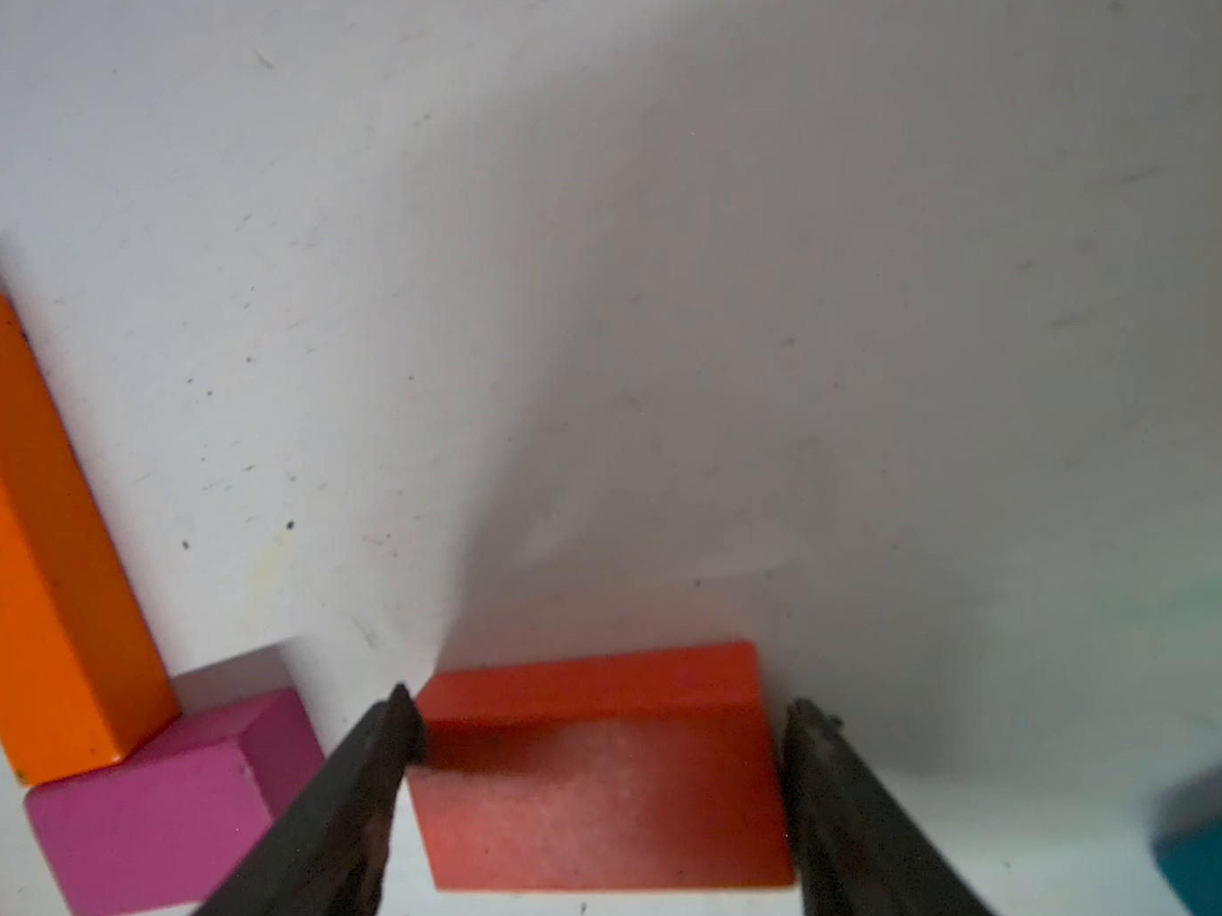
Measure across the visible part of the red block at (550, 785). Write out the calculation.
Real size ~ 5.8 cm
Endpoints: (414, 800), (774, 763)
Size in pixels = sqrt((774 - 414)**2 + (800 - 763)**2) = 362 px
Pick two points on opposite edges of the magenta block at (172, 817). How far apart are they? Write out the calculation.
Real size ~ 6.1 cm
Endpoints: (55, 875), (319, 746)
Size in pixels = sqrt((319 - 55)**2 + (875 - 746)**2) = 294 px
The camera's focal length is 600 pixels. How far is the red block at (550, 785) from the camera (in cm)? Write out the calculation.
Depth = focal length * real size / size in pixels = 600 * 5.8 / 362 = 9.6 cm
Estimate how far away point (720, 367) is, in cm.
9.2
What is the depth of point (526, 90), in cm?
9.1
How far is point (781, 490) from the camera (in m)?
0.09
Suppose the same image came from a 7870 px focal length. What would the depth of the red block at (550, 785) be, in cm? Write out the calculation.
Depth = focal length * real size / size in pixels = 7870 * 5.8 / 362 = 126.1 cm
